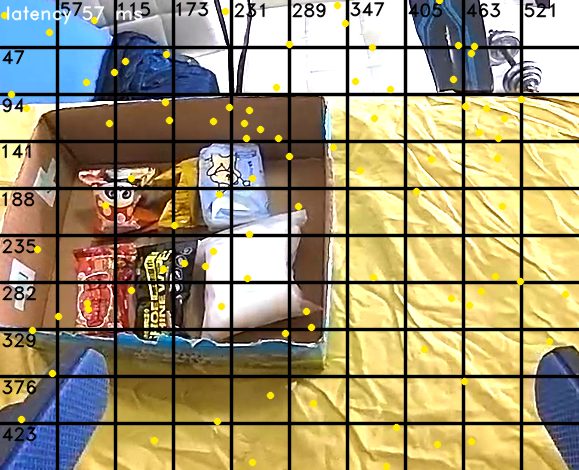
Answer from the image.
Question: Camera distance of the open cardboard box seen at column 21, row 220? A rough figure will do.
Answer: 52 cm

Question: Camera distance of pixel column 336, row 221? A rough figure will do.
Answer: 58 cm

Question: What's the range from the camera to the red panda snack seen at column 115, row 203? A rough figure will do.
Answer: 55 cm

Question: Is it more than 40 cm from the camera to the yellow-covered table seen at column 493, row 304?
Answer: yes

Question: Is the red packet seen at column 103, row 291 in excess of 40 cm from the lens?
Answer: yes

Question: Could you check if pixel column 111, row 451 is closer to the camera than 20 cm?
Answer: no

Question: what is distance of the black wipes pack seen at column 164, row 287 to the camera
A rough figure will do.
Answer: 51 cm

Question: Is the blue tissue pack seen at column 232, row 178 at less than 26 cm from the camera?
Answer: no

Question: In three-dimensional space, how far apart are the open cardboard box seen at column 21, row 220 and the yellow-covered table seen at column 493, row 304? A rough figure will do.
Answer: 52 cm

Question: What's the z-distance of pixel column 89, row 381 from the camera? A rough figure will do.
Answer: 11 cm

